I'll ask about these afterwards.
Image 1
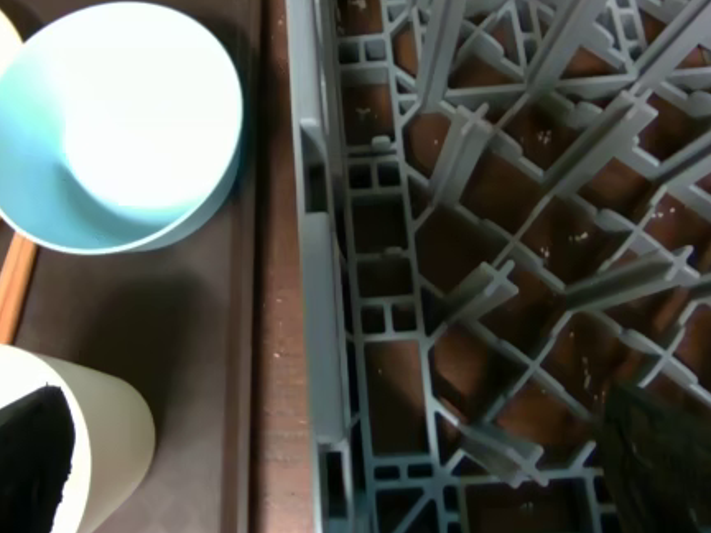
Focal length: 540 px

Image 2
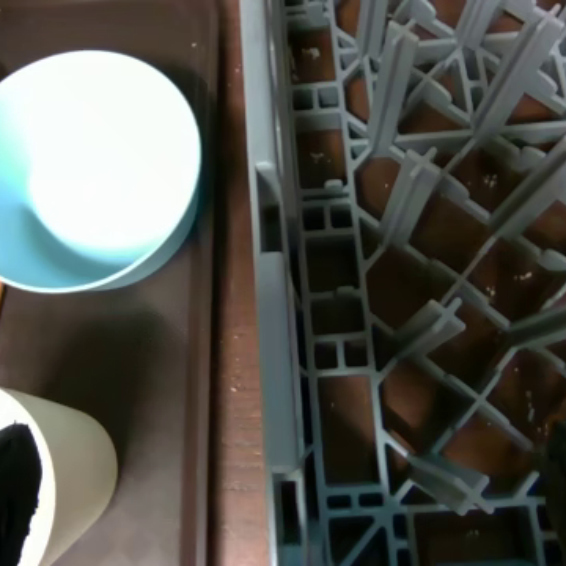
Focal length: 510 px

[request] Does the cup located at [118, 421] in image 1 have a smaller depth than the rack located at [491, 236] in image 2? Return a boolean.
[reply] True
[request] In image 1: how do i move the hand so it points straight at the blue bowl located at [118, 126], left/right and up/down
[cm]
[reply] Left 11.0 cm / up 0.8 cm
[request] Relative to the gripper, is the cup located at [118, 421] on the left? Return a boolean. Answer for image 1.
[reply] True
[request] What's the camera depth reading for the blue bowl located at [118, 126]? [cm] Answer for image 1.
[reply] 27.9 cm
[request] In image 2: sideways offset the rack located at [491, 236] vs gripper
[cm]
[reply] Right 10.2 cm
